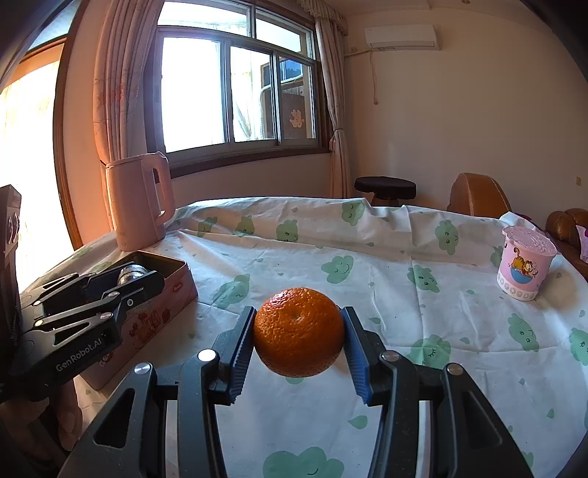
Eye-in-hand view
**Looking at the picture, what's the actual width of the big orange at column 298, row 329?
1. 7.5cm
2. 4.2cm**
2.

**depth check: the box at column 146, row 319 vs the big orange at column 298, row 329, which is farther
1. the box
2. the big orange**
1.

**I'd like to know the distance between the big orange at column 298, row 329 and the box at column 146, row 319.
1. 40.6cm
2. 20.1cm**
2.

